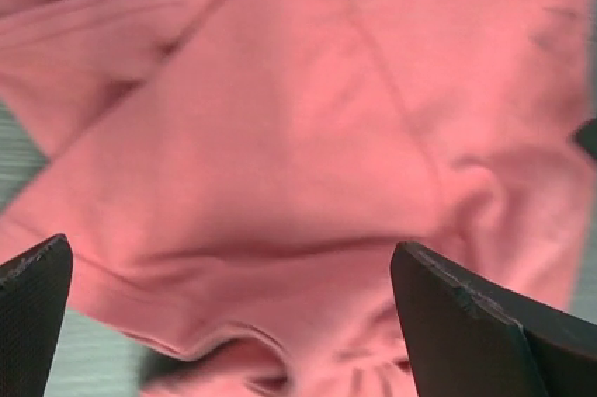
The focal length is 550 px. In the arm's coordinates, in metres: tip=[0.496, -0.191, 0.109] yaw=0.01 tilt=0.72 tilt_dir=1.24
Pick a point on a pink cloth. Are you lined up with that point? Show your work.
Pink cloth: pixel (313, 68)
Going straight down, the gripper lands at: (178, 186)
Error right in the picture: about 0.058 m
Error up in the picture: about 0.049 m
Picture right, in the arm's axes = (cos(yaw), sin(yaw)) = (cos(0.01), sin(0.01)) = (1.000, 0.010)
Picture up, in the arm's axes = (-sin(yaw), cos(yaw)) = (-0.010, 1.000)
Move = error right * picture right + error up * picture up = 0.058 * (1.000, 0.010) + 0.049 * (-0.010, 1.000) = (0.058, 0.050) m
Goal = tip + move = (0.496, -0.191) + (0.058, 0.050) = (0.554, -0.141) m
Distance to move = sqrt(0.058^2 + 0.050^2) = 0.077 m
Lined up (within 0.02 m)? 0.077 >= 0.02, so no
